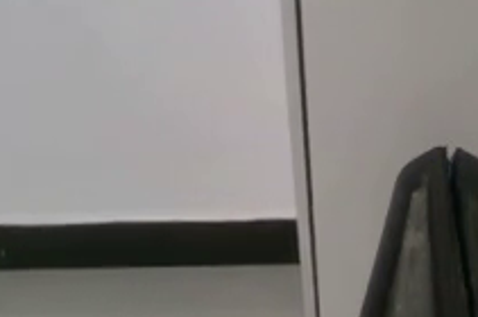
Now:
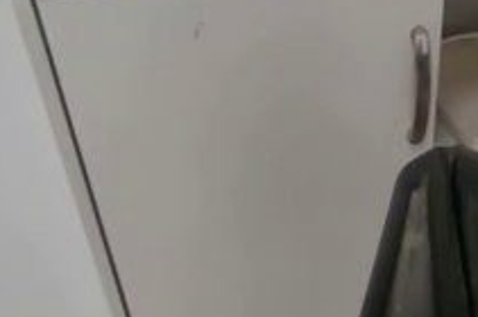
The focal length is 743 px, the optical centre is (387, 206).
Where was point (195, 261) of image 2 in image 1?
out of view
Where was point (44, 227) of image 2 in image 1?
out of view
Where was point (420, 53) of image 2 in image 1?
out of view
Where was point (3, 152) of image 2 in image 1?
out of view
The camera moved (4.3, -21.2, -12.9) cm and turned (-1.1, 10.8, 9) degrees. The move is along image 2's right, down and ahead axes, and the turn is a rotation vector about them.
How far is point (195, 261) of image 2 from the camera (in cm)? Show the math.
Same point in image 1: out of view, so can't triangulate
Depth ≈ 54.2 cm
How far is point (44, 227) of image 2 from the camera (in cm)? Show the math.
Same point in image 1: out of view, so can't triangulate
Depth ≈ 81.9 cm
